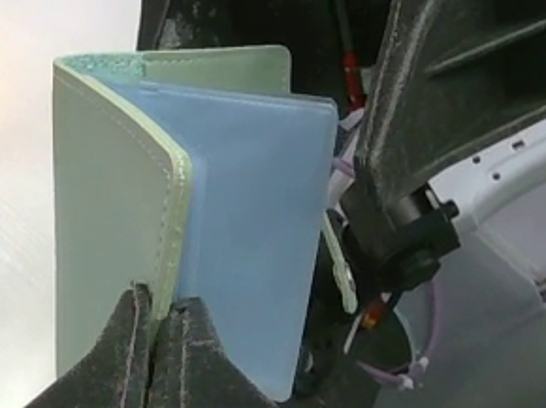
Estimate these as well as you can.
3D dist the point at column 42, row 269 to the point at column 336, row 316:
25.0cm.
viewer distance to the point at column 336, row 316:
61.8cm.
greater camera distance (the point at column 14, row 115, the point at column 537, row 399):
The point at column 537, row 399.
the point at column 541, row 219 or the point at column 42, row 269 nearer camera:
The point at column 42, row 269.
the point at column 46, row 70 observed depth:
60.9cm.
